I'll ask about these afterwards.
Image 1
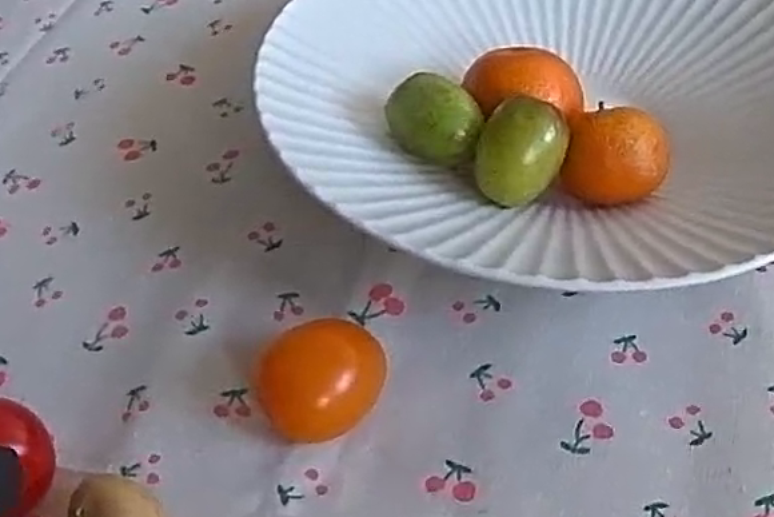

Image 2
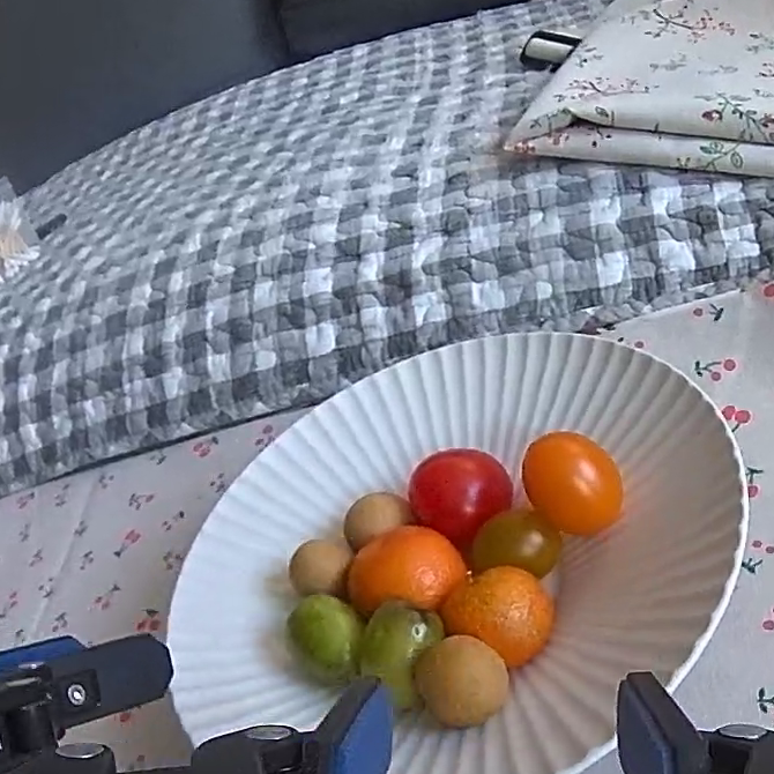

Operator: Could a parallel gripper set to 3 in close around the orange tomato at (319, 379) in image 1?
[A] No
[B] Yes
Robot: [B]
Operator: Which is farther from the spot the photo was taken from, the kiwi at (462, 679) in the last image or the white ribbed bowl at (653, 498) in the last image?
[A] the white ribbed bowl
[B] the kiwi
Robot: [A]
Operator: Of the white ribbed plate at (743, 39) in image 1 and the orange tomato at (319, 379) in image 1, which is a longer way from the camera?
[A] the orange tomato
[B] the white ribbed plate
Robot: [B]
